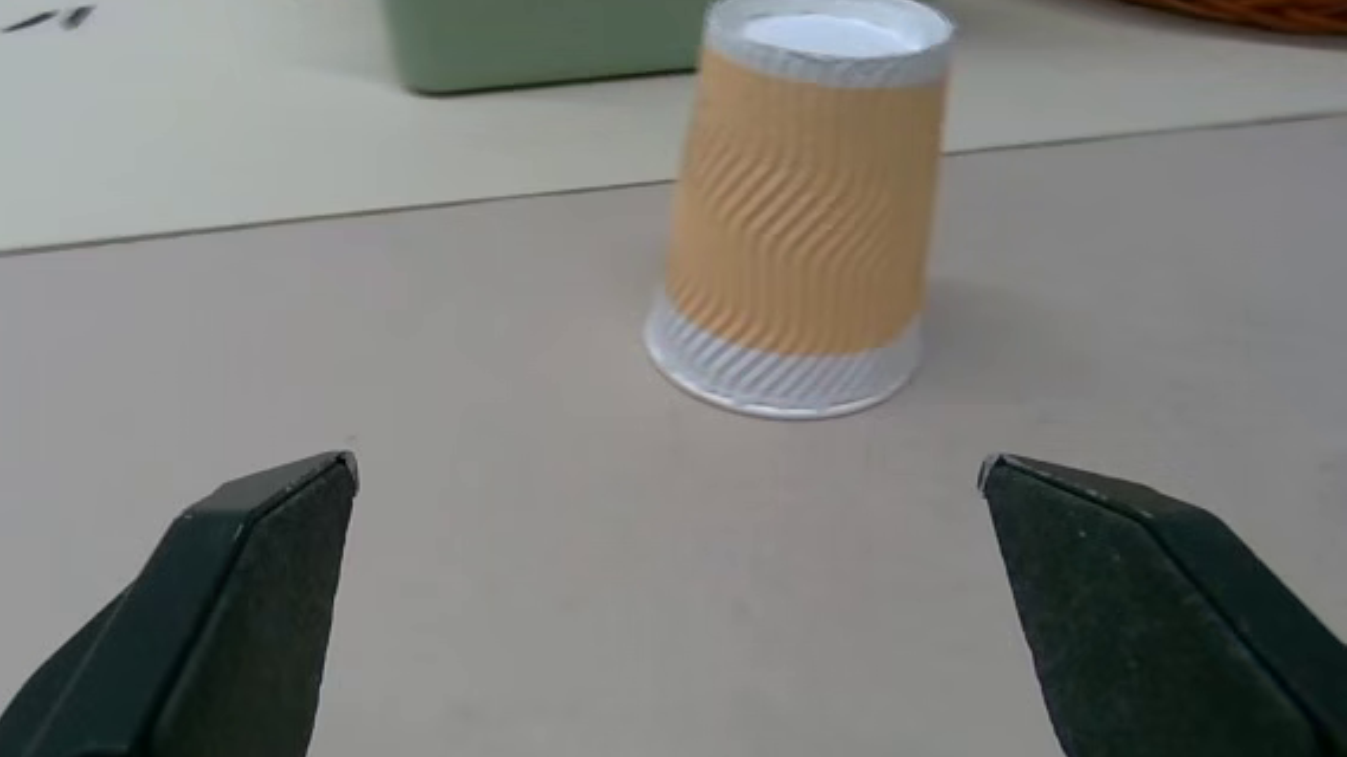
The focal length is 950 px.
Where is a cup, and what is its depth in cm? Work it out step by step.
Position in the image: (787, 311)
Edges: (678, 188), (934, 216)
Size in the image = √((934 − 678)² + (216 − 188)²) = 258 px
Real size ≈ 6.0 cm
Depth = focal length × real size ÷ size in the image = 950 × 6.0 ÷ 258 = 22.1 cm
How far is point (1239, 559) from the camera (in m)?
0.072
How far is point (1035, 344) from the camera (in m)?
0.254
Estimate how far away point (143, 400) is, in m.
0.228
